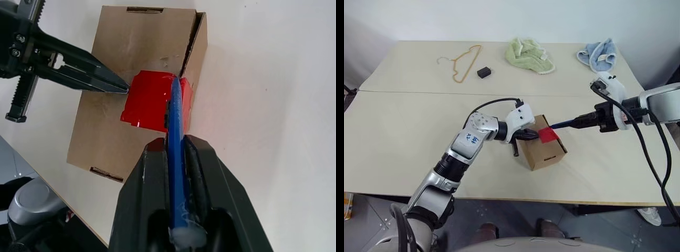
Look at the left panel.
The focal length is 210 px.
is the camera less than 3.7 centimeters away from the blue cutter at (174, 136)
No.
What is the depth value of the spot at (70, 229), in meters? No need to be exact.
0.37 meters.
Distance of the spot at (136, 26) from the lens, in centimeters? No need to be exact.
17 centimeters.
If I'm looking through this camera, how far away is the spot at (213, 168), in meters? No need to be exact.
0.07 meters.
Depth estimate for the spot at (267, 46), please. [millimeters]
210 millimeters.
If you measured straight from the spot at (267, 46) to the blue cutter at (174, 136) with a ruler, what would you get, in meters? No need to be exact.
0.18 meters.
